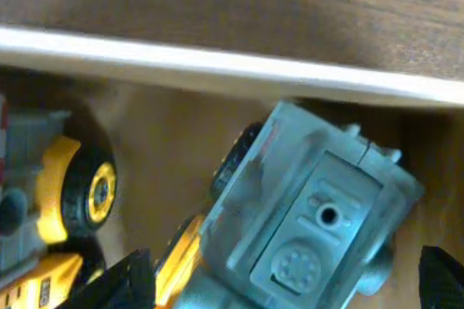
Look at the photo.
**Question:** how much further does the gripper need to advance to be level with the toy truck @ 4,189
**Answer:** ~20 mm

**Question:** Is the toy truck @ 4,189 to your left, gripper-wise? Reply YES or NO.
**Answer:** YES

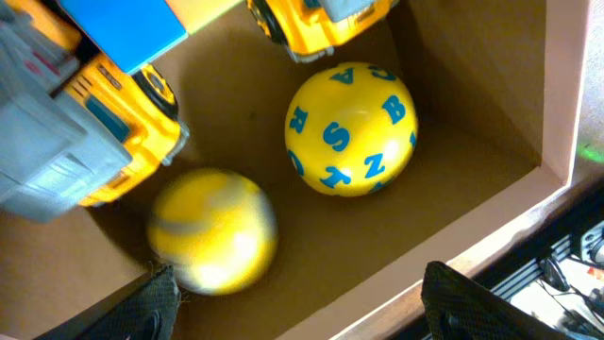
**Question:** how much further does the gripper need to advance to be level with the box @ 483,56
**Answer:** ~59 mm

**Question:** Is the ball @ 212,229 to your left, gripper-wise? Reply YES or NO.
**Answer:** YES

